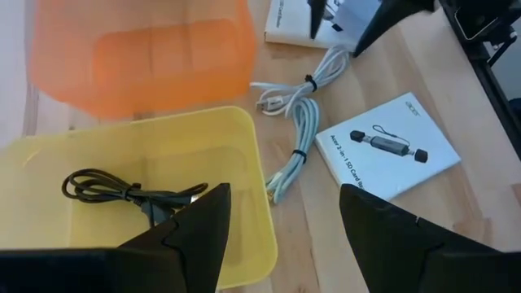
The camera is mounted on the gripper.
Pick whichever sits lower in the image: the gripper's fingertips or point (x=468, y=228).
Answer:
In the image, point (x=468, y=228) appears lower than the gripper's fingertips.
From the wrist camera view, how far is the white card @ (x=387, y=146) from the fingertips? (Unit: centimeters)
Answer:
Around 18.5 centimeters to the white card @ (x=387, y=146).
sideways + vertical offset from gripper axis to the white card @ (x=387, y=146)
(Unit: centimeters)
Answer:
The sideways and vertical offset from the gripper's axis to the white card @ (x=387, y=146) is 11.1 centimeters to the right and 3.0 centimeters down.
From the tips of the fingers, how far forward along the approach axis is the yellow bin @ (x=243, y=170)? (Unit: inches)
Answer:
That'd be 5.4 inches.
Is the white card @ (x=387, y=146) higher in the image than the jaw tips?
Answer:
Yes.
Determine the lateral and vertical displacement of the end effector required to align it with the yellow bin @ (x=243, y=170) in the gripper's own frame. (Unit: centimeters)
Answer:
The gripper should go 2.9 centimeters to the left and 5.2 centimeters down.
